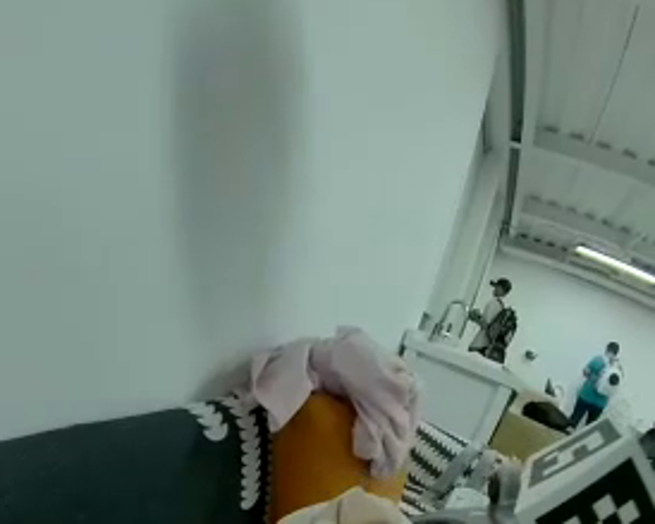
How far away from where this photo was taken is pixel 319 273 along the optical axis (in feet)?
2.307

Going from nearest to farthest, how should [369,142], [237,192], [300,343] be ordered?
[237,192]
[300,343]
[369,142]

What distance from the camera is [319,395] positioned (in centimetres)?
46.6

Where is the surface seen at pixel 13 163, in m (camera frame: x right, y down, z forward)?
(-0.231, -0.095, 0.233)

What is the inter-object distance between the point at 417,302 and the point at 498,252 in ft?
15.983

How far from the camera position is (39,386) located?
0.256 meters

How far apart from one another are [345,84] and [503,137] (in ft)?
9.768

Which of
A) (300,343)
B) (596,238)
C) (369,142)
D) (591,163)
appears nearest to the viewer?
(300,343)

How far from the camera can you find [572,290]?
17.373 ft

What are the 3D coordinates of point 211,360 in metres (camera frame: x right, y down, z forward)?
(-0.161, 0.130, 0.472)

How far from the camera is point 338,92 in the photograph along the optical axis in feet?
2.065

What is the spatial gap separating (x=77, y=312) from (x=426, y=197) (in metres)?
1.143

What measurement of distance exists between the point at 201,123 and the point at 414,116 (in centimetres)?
71.8

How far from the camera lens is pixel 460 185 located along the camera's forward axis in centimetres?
169.8

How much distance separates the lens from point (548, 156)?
3329 millimetres

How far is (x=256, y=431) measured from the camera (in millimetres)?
470

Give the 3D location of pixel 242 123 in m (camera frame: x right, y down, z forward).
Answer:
(-0.098, -0.172, 0.452)

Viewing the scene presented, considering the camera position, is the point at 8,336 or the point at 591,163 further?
the point at 591,163

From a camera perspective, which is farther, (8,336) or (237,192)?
(237,192)

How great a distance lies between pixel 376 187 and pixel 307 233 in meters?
0.294

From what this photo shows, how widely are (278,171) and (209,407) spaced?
344 millimetres

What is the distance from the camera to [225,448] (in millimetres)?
405

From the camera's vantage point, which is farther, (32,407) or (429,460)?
(429,460)
